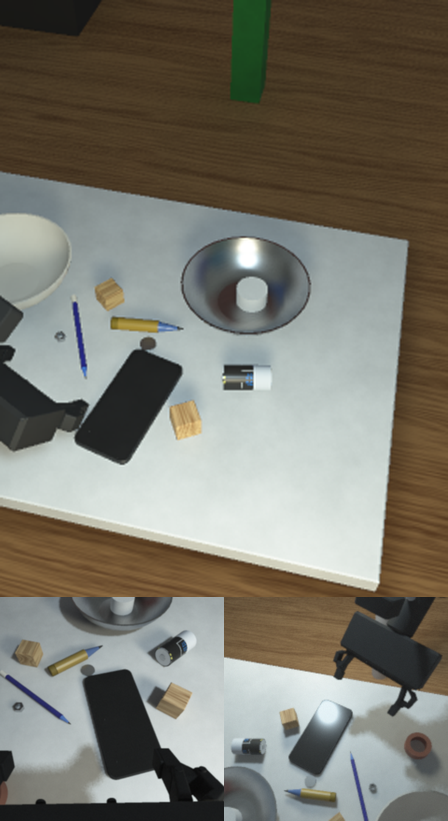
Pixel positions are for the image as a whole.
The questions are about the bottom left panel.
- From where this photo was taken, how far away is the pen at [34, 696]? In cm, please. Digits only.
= 28.2
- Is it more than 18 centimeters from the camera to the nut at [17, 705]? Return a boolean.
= True
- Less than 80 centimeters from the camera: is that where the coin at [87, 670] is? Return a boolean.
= True
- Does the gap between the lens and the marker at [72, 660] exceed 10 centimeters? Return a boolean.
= True
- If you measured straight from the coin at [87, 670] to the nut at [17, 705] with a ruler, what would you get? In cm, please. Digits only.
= 12.0
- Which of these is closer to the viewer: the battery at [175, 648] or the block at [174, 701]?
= block
